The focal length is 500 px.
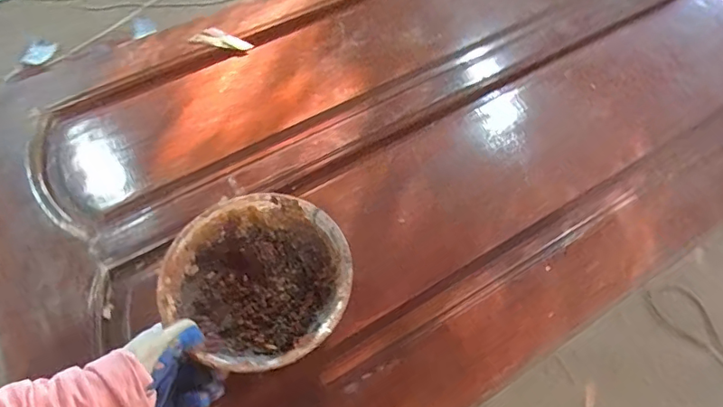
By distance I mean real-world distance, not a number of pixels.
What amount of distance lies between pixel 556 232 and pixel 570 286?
80mm

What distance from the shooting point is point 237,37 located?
0.924 m

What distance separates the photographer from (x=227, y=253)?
2.088 ft

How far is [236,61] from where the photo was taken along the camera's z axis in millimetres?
887

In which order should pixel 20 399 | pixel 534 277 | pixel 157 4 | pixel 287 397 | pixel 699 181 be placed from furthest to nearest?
1. pixel 157 4
2. pixel 699 181
3. pixel 534 277
4. pixel 287 397
5. pixel 20 399

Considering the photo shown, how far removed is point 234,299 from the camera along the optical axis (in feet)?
1.978

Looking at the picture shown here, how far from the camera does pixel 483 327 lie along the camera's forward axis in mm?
591

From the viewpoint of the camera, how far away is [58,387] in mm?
411

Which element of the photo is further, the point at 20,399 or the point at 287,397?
the point at 287,397

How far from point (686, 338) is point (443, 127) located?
1.030 metres

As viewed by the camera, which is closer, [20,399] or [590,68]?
[20,399]

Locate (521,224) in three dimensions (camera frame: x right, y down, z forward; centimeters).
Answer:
(21.6, 2.9, 67.7)

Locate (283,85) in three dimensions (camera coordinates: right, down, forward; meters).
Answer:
(-0.133, -0.201, 0.856)

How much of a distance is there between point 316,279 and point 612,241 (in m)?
0.384

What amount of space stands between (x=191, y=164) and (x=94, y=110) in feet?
0.772

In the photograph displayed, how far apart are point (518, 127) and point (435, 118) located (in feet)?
0.421

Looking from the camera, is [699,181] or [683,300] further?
[683,300]

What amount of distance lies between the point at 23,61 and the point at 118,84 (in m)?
1.528

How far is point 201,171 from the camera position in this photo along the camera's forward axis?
29.83 inches

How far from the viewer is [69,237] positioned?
690mm

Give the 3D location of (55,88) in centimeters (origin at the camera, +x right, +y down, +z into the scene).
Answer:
(-52.9, -19.9, 87.0)

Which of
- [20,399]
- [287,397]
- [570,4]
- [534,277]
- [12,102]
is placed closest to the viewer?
[20,399]

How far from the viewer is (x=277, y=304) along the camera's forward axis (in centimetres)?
60.0
